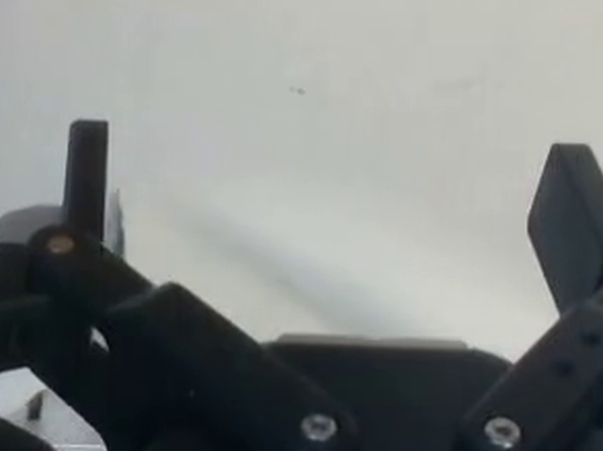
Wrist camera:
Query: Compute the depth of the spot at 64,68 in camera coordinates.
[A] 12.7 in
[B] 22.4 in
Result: [B] 22.4 in
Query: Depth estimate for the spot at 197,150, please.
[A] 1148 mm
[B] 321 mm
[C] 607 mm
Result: [C] 607 mm
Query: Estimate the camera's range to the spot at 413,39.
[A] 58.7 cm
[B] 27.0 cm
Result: [A] 58.7 cm
